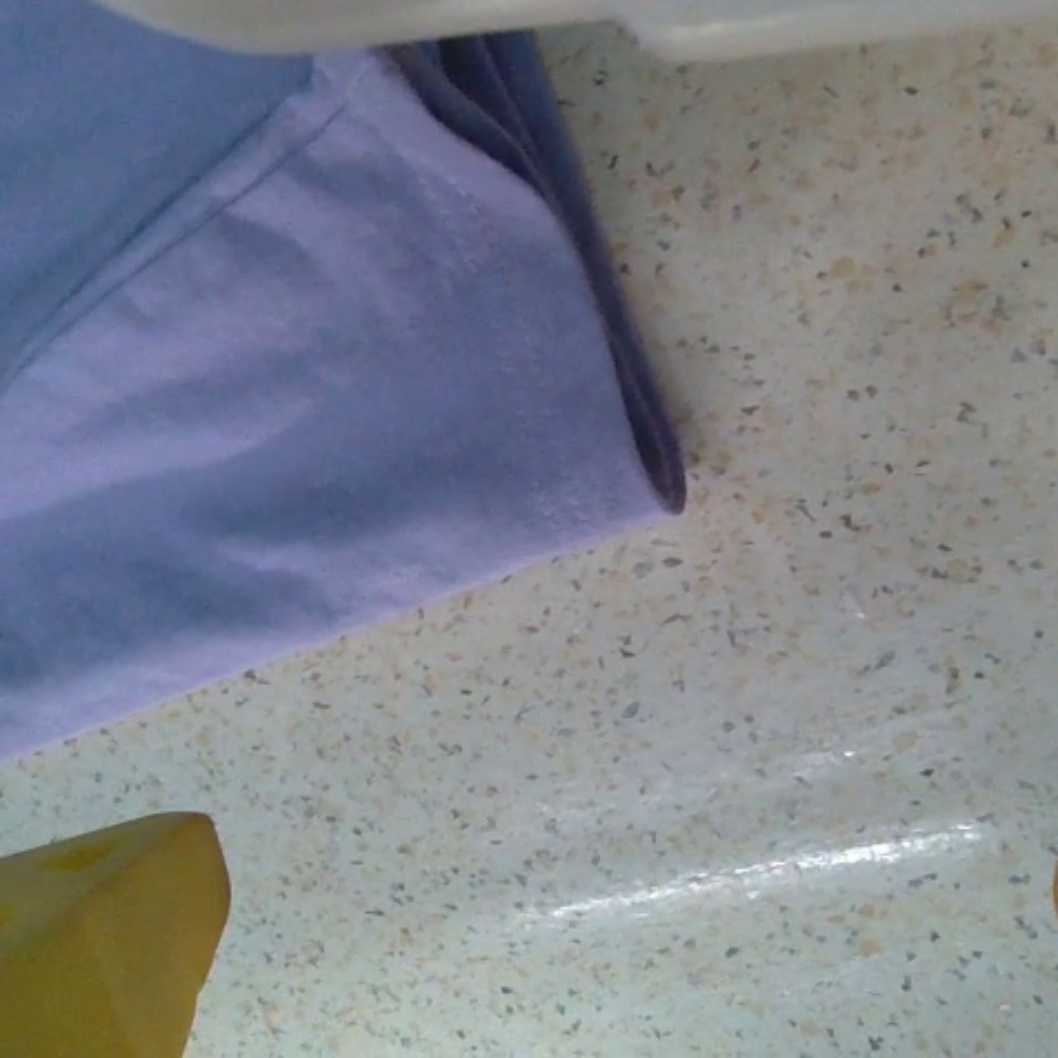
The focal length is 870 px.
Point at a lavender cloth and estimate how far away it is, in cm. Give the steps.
Location: (327, 390)
Endpoints: (123, 135), (304, 644)
Size in the image = sqrt((304 - 123)^2 + (644 - 135)^2) = 540 px
Actual size ≈ 11.9 cm
Distance from the camera = focal length * actual size / size in the image = 870 * 11.9 / 540 = 19.2 cm
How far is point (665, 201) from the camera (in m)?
0.157
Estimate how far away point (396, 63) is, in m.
0.144
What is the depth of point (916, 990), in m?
0.177
